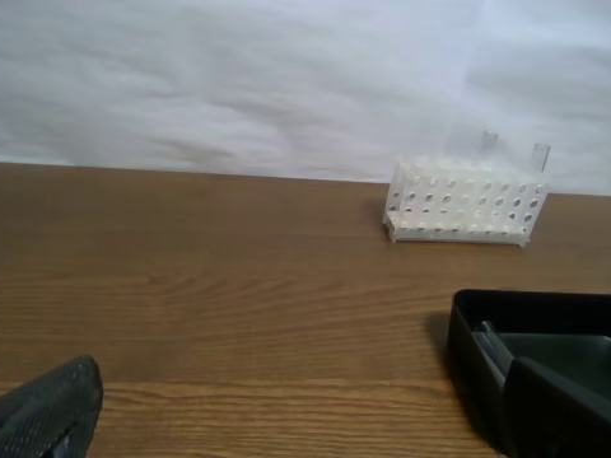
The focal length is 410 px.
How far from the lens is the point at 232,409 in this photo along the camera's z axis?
0.925 ft

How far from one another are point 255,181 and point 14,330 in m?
0.364

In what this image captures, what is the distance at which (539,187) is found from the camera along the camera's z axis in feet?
1.591

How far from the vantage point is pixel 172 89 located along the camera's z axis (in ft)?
1.866

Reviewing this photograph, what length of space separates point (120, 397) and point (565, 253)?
52.5 cm

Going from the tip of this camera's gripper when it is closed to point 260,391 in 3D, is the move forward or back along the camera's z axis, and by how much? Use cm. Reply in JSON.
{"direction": "forward", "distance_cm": 20.0}

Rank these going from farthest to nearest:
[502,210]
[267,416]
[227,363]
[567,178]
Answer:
[567,178]
[502,210]
[227,363]
[267,416]

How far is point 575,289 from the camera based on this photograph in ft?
1.489

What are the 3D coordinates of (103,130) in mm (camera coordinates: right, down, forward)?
(-291, -142, 589)

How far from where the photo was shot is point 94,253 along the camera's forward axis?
42.3cm

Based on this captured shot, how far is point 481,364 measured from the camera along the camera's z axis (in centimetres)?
30.0

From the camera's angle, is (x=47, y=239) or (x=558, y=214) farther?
(x=558, y=214)

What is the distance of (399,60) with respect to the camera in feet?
1.872

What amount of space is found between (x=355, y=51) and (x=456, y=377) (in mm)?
432

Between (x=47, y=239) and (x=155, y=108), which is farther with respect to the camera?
(x=155, y=108)

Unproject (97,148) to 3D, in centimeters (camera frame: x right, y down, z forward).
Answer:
(-30.7, -11.9, 60.1)

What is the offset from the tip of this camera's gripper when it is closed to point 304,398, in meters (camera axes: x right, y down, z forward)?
(0.001, 0.086, 0.198)

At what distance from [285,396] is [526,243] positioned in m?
0.385

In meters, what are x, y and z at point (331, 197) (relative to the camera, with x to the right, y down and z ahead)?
(0.037, -0.044, 0.591)

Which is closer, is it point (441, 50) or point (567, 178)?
point (441, 50)

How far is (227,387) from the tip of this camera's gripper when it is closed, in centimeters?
22.3

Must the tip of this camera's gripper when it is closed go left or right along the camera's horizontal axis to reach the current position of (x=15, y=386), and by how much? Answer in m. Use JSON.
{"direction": "left", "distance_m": 0.200}

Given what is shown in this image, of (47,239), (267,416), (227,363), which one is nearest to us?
(267,416)

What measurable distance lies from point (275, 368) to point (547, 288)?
0.320 metres

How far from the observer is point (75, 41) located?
53.1 cm

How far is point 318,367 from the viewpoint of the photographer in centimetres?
32.2

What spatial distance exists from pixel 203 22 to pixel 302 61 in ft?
0.452
